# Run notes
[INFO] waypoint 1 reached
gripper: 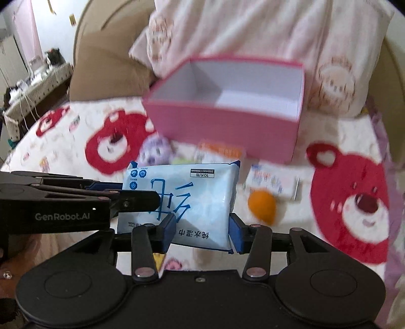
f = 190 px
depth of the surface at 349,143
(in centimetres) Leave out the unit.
28.5
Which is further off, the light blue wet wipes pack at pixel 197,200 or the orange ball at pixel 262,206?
orange ball
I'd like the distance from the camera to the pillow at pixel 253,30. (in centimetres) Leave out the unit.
31.8
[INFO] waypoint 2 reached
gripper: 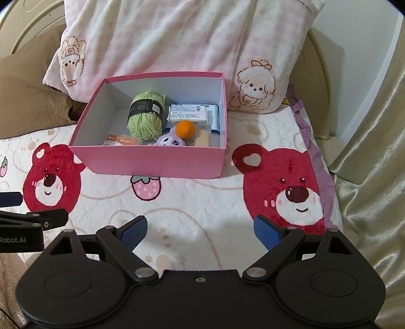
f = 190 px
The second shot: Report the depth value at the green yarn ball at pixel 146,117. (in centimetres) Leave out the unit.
34.8
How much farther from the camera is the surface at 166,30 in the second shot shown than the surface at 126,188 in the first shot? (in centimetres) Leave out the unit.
12.6
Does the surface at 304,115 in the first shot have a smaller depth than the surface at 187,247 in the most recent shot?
No.
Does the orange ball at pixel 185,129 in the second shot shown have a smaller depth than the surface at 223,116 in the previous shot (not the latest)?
No.
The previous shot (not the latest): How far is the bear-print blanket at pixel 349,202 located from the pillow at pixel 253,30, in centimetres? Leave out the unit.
39.6
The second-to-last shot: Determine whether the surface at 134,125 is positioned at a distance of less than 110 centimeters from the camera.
Yes.
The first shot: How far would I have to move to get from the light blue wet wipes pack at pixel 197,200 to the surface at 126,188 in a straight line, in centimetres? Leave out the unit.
7.9
